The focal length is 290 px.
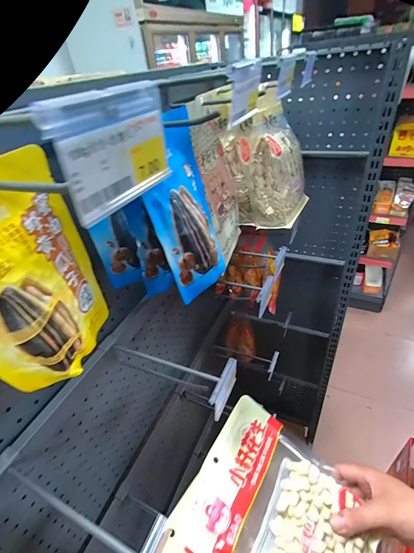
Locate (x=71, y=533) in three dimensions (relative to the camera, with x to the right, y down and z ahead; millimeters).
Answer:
(-217, 410, 468)

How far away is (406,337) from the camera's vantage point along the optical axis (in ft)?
5.88

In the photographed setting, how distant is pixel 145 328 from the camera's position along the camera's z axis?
0.57m

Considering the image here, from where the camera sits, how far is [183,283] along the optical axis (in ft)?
1.15

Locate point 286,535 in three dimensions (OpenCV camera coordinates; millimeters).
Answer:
(96, 313, 355)

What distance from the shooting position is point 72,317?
28.9 centimetres

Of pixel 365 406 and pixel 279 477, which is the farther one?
pixel 365 406

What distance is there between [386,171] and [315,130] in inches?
44.62

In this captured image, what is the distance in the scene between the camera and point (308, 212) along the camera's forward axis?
2.658 feet

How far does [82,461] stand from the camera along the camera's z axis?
1.510ft

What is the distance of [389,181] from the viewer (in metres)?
1.65

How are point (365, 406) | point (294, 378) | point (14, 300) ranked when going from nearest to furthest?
point (14, 300)
point (294, 378)
point (365, 406)

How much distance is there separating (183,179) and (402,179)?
172.3cm

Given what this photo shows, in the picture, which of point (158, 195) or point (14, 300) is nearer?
point (14, 300)

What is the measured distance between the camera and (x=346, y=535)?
0.34 m

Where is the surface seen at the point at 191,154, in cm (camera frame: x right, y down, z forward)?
(-2.0, -15.6, 37.5)

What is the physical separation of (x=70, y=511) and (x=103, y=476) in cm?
30.5

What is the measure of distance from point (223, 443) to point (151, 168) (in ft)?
1.21

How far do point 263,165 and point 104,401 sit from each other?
0.49 meters

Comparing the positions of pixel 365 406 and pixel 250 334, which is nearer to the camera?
pixel 250 334

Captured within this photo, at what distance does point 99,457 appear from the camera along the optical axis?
19.72 inches

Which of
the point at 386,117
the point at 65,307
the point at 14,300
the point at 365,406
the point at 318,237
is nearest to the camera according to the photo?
the point at 14,300

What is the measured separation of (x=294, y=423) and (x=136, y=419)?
3.144 feet
